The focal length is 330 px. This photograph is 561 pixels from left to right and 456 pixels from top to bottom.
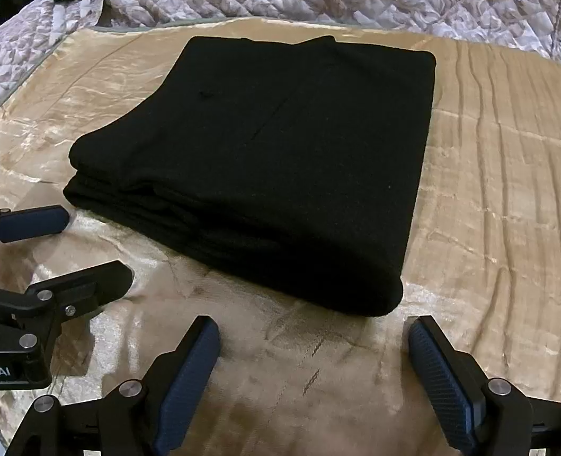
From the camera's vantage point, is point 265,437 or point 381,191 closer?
point 265,437

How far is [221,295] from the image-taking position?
129 mm

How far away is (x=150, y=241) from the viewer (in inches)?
6.04

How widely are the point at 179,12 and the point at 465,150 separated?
49.4 centimetres

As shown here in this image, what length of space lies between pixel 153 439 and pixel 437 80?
0.266 metres

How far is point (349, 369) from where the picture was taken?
0.333ft

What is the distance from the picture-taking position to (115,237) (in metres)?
0.159

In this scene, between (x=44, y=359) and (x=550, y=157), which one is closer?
(x=44, y=359)

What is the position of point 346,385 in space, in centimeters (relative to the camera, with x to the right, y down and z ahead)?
(2.1, 5.3, 9.8)

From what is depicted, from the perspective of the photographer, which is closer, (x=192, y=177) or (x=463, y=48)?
(x=192, y=177)

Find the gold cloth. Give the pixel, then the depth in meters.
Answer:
(553, 201), 0.129 meters

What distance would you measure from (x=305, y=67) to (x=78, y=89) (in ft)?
1.109

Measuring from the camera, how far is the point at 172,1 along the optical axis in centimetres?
42.2

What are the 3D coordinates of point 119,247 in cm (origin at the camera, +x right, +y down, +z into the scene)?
(-8.4, 0.9, 15.5)

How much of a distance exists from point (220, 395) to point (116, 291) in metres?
0.068

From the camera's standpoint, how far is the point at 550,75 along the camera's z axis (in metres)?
0.196

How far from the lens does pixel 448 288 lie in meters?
0.116

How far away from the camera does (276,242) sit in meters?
0.110
